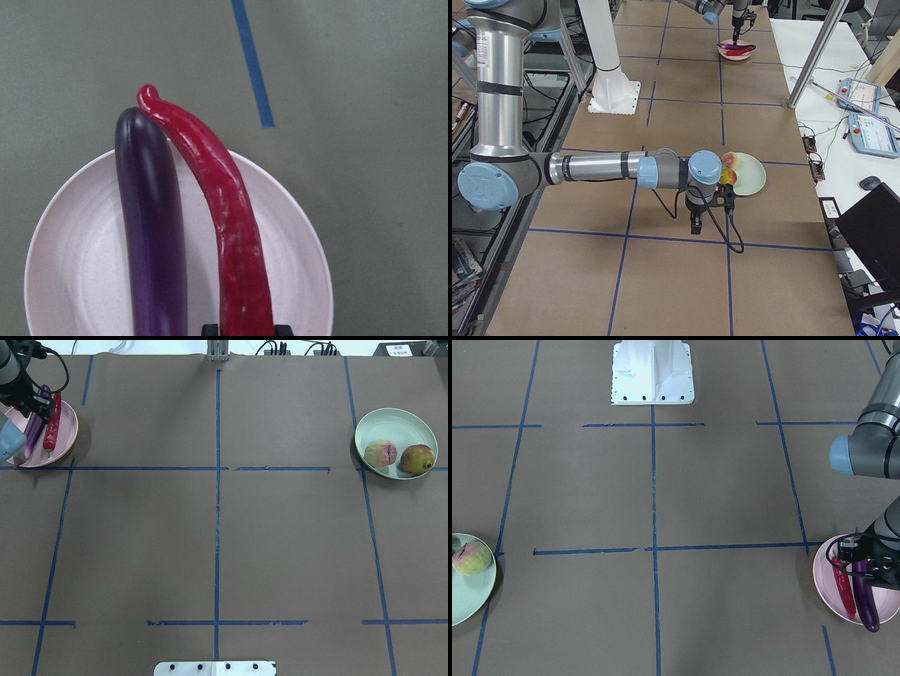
### Depth of the chili pepper @ (230, 209) from the viewer, in meters?
0.146 meters

### From where this photo was taken, how far away is the pink plate @ (76, 259), in meters?
0.260 meters

### What is the depth value of the spot at pixel (383, 176), in meters?
0.243 meters

### Which is the far one, the spot at pixel (403, 135) or the eggplant @ (150, 224)?
the spot at pixel (403, 135)

### Find the distance between the spot at pixel (95, 322) and the camera. Use meters.
0.259 meters

### Which one is more distant from the lens: the spot at pixel (91, 193) or the spot at pixel (133, 285)?
the spot at pixel (91, 193)

### Tell me the distance from the camera to the spot at pixel (198, 53). Use meters.
0.268 meters

